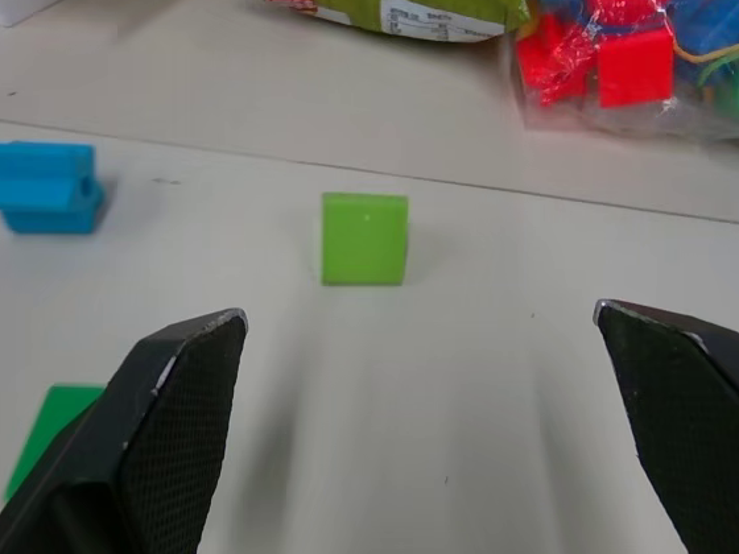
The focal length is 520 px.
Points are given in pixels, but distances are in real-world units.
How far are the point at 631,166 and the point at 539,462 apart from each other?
173mm

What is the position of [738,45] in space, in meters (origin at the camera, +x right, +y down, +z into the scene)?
(0.179, -0.113, 0.249)

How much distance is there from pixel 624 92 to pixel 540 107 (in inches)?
1.66

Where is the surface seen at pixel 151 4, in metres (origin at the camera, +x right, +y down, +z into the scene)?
(-0.141, -0.176, 0.332)

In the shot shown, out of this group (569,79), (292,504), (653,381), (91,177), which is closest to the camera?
(653,381)

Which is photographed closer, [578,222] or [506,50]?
[578,222]

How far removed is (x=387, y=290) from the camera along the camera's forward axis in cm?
19.0

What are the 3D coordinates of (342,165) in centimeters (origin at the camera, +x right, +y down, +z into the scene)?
(-1.2, -5.1, 23.7)

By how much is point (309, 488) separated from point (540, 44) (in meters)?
0.245

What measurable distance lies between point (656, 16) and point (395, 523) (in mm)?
260

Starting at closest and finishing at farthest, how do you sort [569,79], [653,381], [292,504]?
[653,381]
[292,504]
[569,79]

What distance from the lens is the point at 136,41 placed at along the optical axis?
0.301m

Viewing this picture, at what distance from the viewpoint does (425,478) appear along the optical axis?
14.7 cm

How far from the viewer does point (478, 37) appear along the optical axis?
0.298 metres

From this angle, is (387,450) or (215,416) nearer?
(215,416)

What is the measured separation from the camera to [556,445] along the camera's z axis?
154 millimetres

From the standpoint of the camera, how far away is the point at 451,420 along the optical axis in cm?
15.9

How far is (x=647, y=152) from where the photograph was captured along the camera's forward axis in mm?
265

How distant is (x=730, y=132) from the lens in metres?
0.272

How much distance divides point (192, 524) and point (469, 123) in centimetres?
24.1

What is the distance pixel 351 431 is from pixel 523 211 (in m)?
0.128

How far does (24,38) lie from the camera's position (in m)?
0.295

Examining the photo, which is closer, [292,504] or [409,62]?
[292,504]
